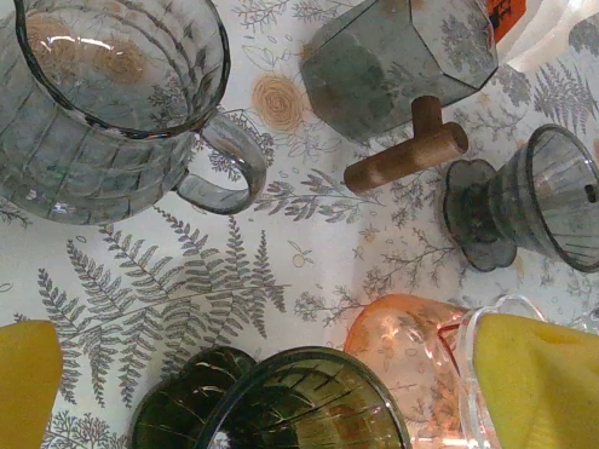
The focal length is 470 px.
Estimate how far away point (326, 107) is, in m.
0.320
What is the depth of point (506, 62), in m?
0.492
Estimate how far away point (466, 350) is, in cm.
21.4
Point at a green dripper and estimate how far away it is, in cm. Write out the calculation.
Position in the image: (278, 408)
Edges: (143, 401), (392, 401)
Apparent size = 392 - 143 = 249 px
Real size ≈ 11.4 cm
Depth = focal length × real size / apparent size = 470 × 11.4 / 249 = 21.5 cm
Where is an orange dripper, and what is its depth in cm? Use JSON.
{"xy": [405, 341], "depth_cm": 31.8}
